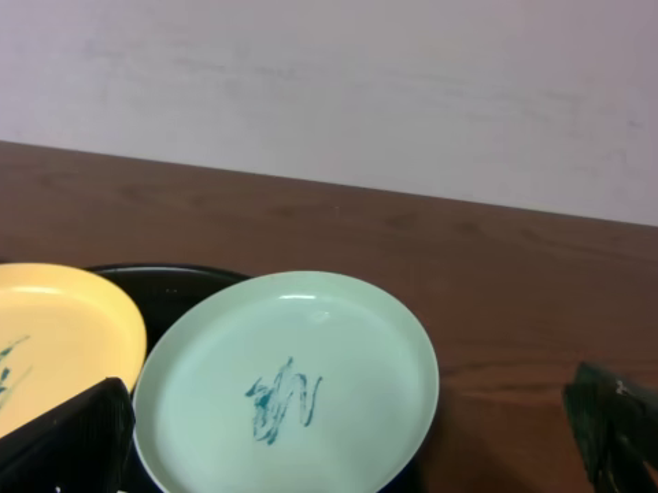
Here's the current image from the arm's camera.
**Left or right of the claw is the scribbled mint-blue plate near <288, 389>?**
Left

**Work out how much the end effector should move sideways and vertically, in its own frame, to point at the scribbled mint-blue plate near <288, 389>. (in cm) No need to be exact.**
3 cm left and 13 cm down

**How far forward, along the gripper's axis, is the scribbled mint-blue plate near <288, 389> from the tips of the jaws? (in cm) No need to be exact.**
~14 cm

